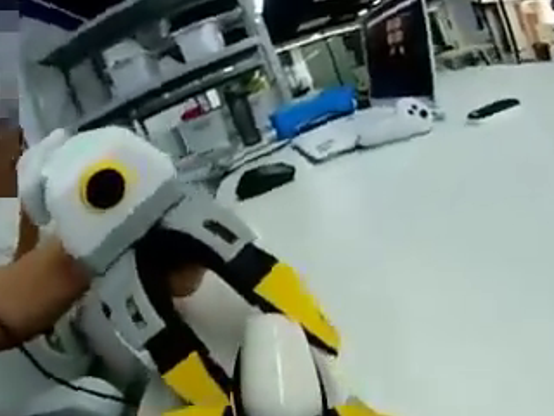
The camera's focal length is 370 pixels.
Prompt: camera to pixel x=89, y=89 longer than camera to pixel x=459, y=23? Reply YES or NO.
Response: NO

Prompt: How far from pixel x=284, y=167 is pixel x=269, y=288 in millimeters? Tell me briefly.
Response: Around 411 mm, point to point.

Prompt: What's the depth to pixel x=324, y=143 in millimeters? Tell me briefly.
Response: Approximately 679 mm.

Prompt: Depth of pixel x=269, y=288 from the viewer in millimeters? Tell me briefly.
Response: Around 167 mm.

